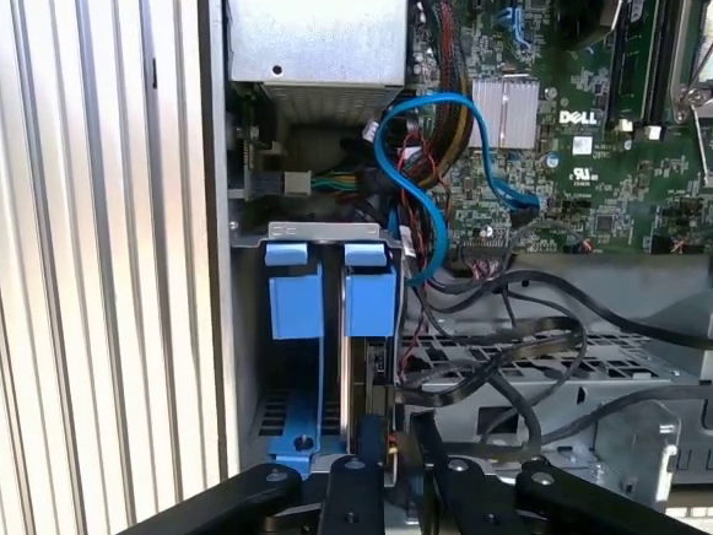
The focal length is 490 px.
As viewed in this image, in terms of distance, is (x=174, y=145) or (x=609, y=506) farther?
(x=174, y=145)

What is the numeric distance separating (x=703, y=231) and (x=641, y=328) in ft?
0.31

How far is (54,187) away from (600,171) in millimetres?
373

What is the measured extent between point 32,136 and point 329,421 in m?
0.27

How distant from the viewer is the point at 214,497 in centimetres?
9.1

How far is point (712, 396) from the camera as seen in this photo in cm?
28.6

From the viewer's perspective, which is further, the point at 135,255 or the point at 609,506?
the point at 135,255

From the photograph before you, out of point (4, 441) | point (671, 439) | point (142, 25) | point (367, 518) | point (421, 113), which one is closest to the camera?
point (367, 518)

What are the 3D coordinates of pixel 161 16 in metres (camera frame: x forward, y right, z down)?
(0.317, -0.126, -0.163)

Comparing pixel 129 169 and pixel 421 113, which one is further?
pixel 129 169

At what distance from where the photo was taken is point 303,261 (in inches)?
7.54

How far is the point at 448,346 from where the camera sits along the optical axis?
327 mm

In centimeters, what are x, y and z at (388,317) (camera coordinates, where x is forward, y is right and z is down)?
(20.1, 1.3, 2.1)

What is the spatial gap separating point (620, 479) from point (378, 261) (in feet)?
0.61

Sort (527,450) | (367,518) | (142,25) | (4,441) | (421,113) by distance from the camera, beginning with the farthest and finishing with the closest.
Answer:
(4,441) > (142,25) > (421,113) > (527,450) > (367,518)

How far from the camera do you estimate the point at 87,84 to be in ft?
1.04

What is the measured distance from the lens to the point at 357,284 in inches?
7.76

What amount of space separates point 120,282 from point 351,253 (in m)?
0.22

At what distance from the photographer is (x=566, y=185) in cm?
33.8

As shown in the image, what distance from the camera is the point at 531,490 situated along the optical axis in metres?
0.09

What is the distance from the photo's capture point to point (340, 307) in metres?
0.21

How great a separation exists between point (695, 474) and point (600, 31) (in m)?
0.27

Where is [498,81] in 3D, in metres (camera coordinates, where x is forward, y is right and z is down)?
(0.316, 0.092, -0.120)
